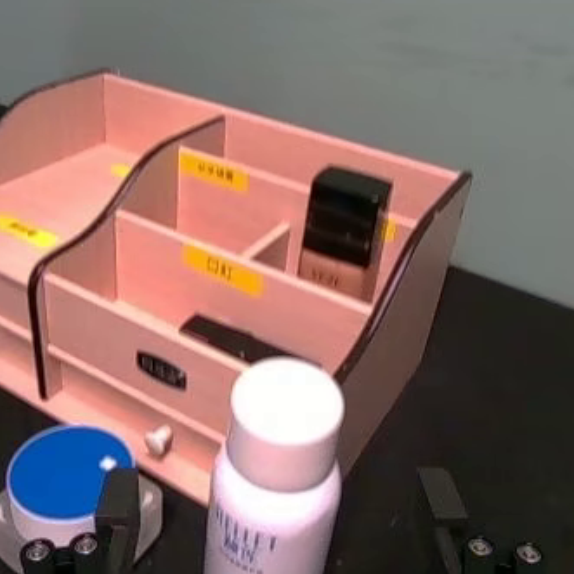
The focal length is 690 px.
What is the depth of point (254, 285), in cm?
35.0
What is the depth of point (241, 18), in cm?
59.9
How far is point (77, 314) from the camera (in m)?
0.348
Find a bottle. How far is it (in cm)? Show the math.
Position in the image: (274, 477)
Endpoints: (210, 492), (338, 506)
Apparent size = √((338 − 210)² + (506 − 492)²) = 129 px
Physical size ≈ 3.8 cm
Distance = focal length × physical size / apparent size = 690 × 3.8 / 129 = 20.3 cm
